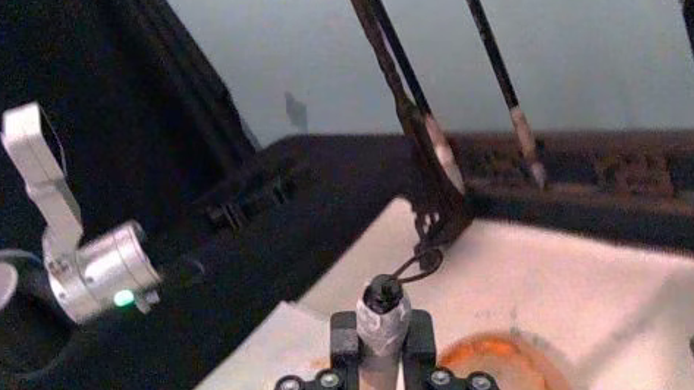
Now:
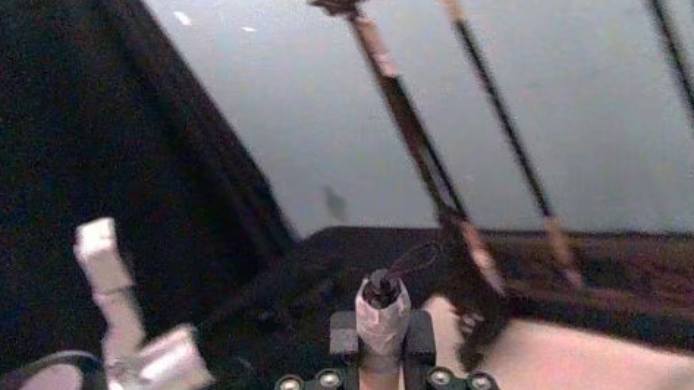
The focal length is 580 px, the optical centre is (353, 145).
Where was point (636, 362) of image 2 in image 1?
[594, 257]
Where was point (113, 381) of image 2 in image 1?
[54, 280]
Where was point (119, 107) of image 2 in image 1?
[62, 4]
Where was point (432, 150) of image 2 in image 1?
[394, 38]
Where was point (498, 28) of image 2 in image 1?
out of view
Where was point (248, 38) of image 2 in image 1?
out of view
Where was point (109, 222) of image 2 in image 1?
[37, 108]
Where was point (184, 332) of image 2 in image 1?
[128, 230]
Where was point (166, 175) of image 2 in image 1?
[117, 78]
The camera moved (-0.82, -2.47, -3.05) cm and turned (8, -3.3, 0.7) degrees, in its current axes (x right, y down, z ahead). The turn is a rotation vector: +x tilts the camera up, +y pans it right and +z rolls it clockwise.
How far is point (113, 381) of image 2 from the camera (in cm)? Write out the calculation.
Match in image 1: (54, 280)
Lens distortion: small
With the camera's turn undone = (54, 280) rotated by (-8, 3.3, -0.7) degrees = (85, 367)
Shift in x = 85 - 113 = -28 px
Pixels from centre = 85 - 353 = -268 px
Depth = (focal length * move right - pixels from centre * move ahead) / shift = (580 * (-0.82) - (-268) * (-3.05)) / (-28) = (-475.6 - 817.4) / (-28) = -1293 / (-28) = 46.2 cm
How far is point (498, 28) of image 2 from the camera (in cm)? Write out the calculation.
Match in image 1: out of view, so can't triangulate
Depth by eye ~ 57.4 cm
